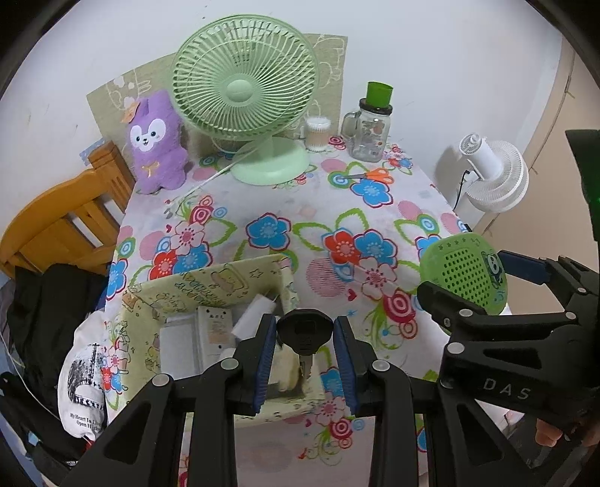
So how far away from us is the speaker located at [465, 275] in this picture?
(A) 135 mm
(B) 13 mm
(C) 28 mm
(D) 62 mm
(A)
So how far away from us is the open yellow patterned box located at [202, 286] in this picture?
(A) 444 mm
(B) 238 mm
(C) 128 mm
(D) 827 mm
(B)
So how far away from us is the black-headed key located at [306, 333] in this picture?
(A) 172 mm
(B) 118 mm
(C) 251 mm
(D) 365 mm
(B)
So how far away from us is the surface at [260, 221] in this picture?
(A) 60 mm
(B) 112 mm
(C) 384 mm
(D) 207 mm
(C)
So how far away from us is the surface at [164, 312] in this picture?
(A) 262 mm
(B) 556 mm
(A)
